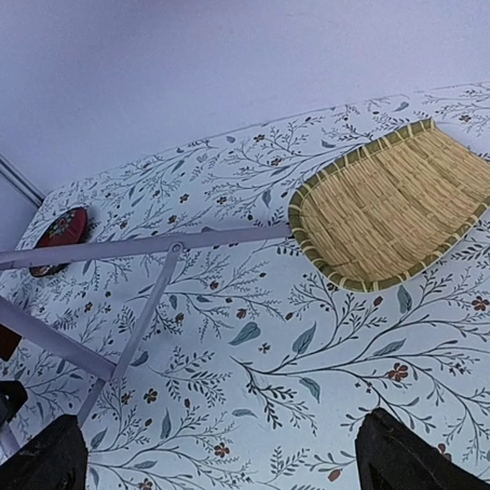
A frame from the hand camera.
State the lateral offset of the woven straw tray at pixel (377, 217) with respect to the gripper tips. Right 0.160 meters.
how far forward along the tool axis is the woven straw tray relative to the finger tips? Around 0.259 meters.
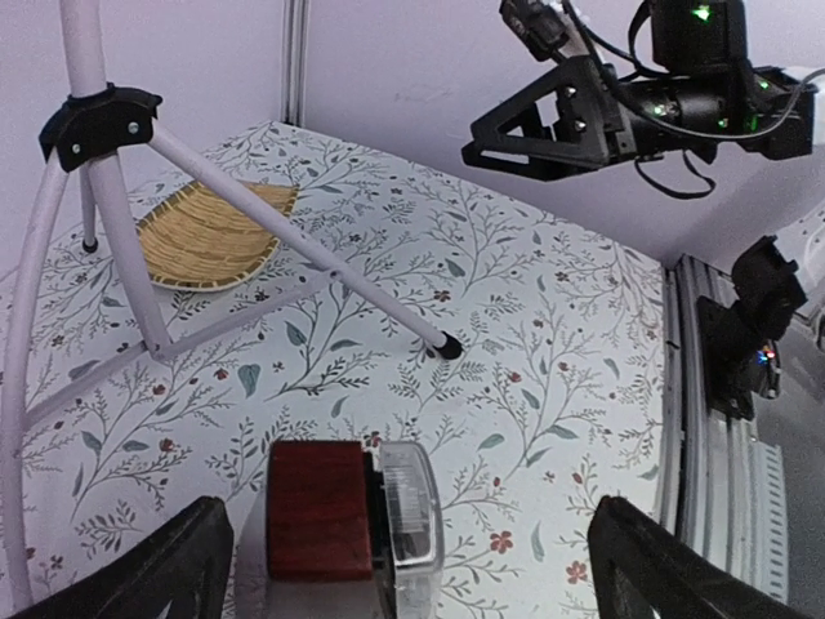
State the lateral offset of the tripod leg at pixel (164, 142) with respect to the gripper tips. Left 0.124 meters.
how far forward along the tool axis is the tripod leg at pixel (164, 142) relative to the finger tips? Around 0.142 meters.
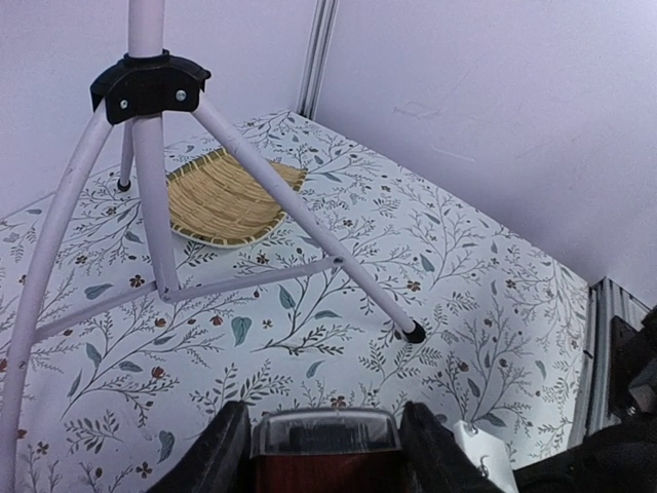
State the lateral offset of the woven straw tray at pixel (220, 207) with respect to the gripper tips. Left 0.137 meters.
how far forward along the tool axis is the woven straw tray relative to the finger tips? Around 0.347 meters.
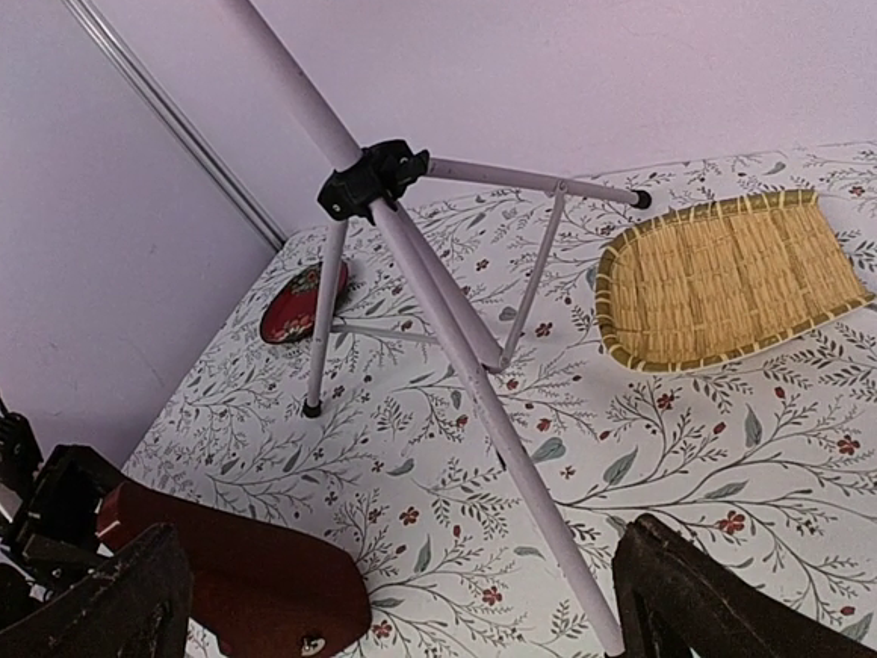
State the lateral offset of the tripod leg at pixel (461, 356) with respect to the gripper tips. Right 0.032 meters.
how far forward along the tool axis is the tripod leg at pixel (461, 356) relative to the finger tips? Around 0.154 meters.
